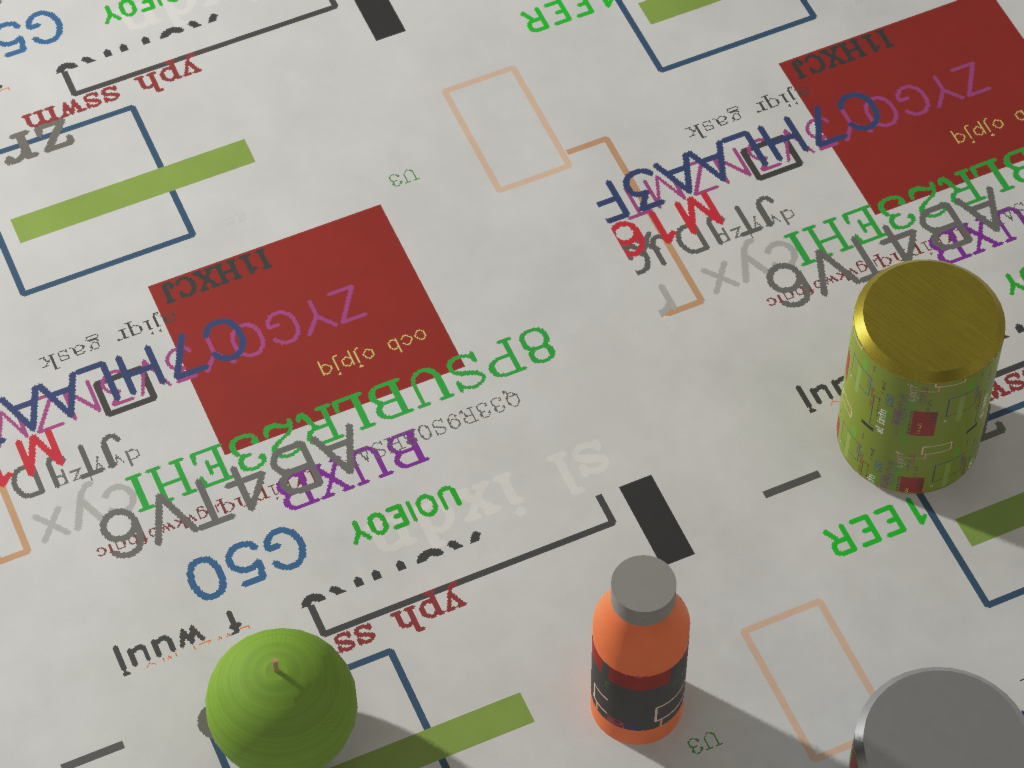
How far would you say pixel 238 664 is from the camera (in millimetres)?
1373

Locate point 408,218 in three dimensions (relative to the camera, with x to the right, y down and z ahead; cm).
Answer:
(-5.7, -9.1, 159.6)

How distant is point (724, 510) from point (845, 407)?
0.08 m

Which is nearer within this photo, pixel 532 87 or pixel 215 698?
pixel 215 698

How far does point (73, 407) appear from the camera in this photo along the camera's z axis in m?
1.53

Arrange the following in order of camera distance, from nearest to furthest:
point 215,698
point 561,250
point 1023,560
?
point 215,698
point 1023,560
point 561,250

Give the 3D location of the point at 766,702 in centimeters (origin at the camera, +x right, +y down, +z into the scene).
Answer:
(12.5, 15.6, 142.9)

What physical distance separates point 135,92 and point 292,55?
92 mm

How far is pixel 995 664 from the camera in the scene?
1.44 metres

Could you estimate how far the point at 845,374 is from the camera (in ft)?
4.81

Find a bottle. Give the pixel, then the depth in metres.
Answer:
[639,653], 1.345 metres

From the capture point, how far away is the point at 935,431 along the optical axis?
1.44 meters

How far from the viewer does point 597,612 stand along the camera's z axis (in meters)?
1.36

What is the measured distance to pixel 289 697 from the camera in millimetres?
1360

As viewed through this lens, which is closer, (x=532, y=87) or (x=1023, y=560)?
(x=1023, y=560)

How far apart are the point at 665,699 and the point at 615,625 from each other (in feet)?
0.20

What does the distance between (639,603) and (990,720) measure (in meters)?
0.19

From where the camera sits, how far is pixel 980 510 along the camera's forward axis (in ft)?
4.89
